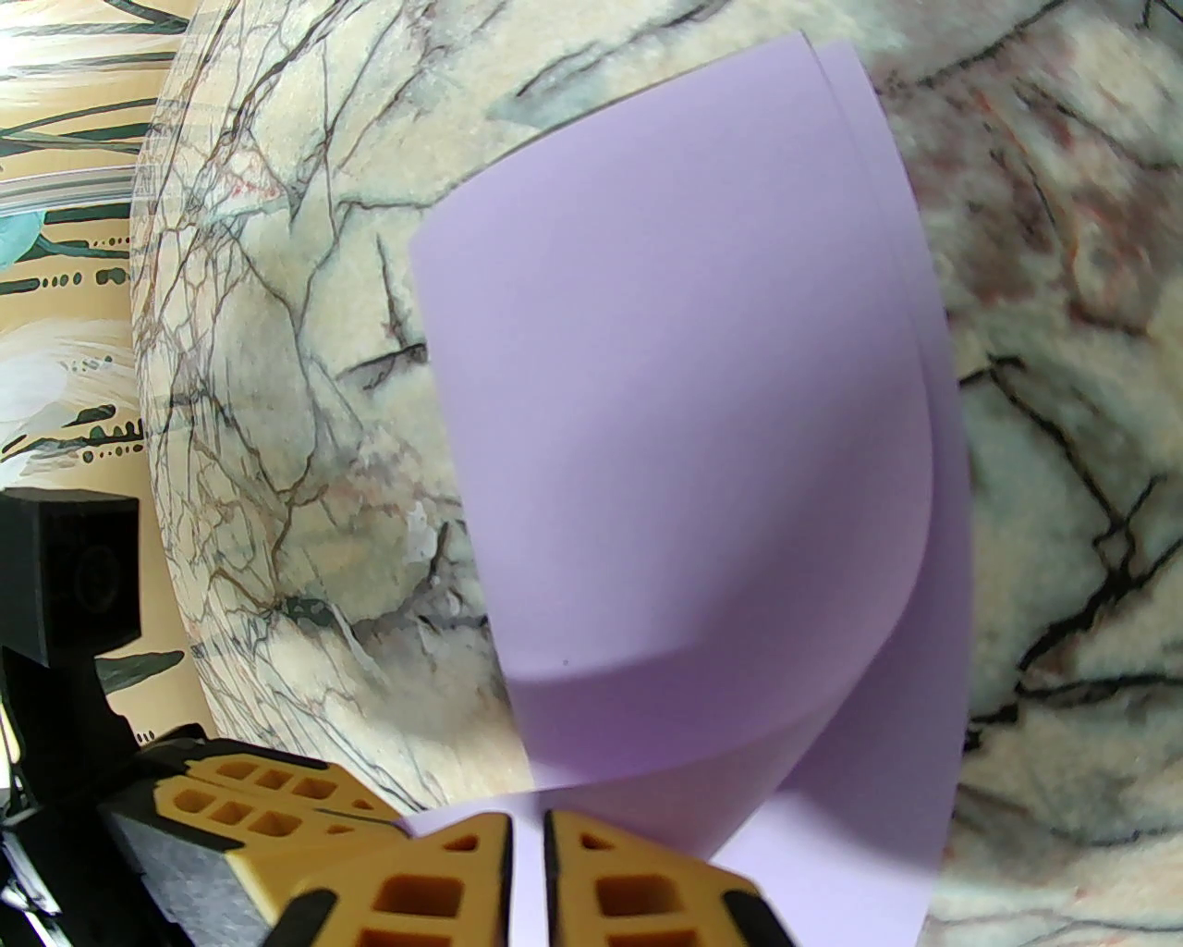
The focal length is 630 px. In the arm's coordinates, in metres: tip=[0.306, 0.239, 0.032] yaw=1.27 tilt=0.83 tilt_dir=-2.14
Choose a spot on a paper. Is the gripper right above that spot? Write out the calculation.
Paper: pixel (684, 313)
Spot straight below the gripper: (658, 713)
Error right in the image ≈ -0.001 m
Error up in the image ≈ 0.071 m
Image right, in the arm's axes = (cos(yaw), sin(yaw)) = (cos(1.27), sin(1.27)) = (0.296, 0.955)
Image up, in the arm's axes = (-sin(yaw), cos(yaw)) = (-0.955, 0.296)
Move = error right × image right + error up × image up = -0.001 × (0.296, 0.955) + 0.071 × (-0.955, 0.296) = (-0.068, 0.020) m
Goal = tip + move = (0.306, 0.239) + (-0.068, 0.020) = (0.238, 0.259) m
Length of the move = √((-0.068)² + 0.020²) = 0.071 m
Lined up (within 0.02 m)? 0.071 ≥ 0.02, so no
